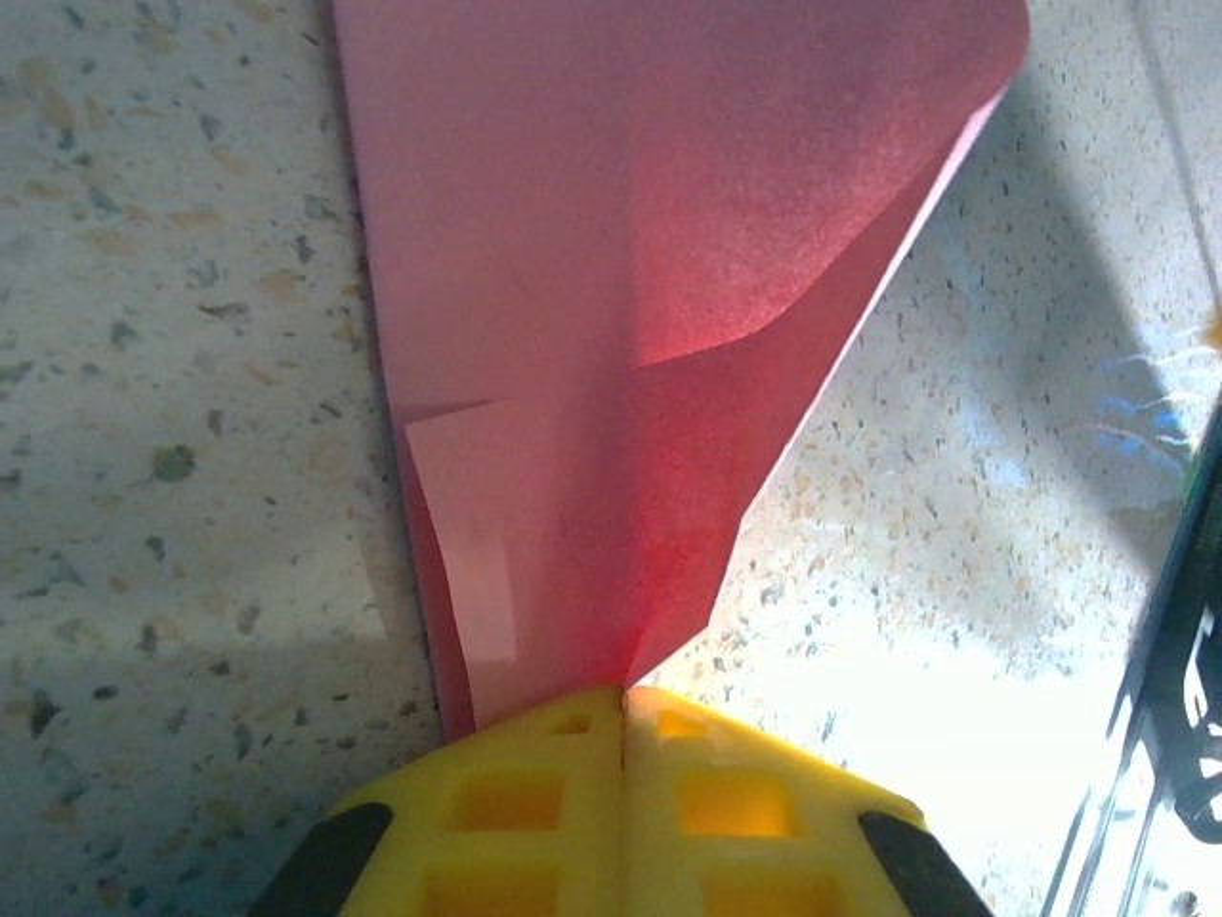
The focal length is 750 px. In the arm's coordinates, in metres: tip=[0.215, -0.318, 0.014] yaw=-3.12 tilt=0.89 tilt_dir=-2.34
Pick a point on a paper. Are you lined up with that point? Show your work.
Paper: pixel (650, 249)
Going straight down, the gripper lands at: (592, 722)
Gap right in the picture ≈ 0.006 m
Gap up in the picture ≈ 0.065 m
Picture right, in the arm's axes = (cos(yaw), sin(yaw)) = (cos(-3.12), sin(-3.12)) = (-1.000, -0.022)
Picture up, in the arm's axes = (-sin(yaw), cos(yaw)) = (0.022, -1.000)
Move = gap right × picture right + gap up × picture up = 0.006 × (-1.000, -0.022) + 0.065 × (0.022, -1.000) = (-0.005, -0.065) m
Goal = tip + move = (0.215, -0.318) + (-0.005, -0.065) = (0.210, -0.383) m
Distance to move = √((-0.005)² + (-0.065)²) = 0.065 m
Lined up (within 0.02 m)? 0.065 ≥ 0.02, so no
